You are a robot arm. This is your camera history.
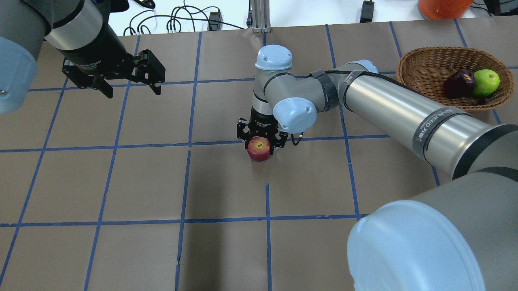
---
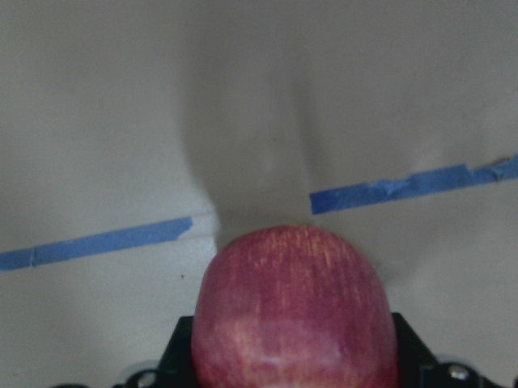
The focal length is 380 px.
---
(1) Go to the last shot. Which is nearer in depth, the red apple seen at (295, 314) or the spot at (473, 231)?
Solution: red apple seen at (295, 314)
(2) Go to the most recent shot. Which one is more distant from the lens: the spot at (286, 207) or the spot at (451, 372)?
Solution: spot at (286, 207)
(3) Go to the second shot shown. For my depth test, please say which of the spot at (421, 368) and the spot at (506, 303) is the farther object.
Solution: spot at (506, 303)
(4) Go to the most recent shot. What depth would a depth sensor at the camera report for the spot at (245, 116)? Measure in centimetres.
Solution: 13.8
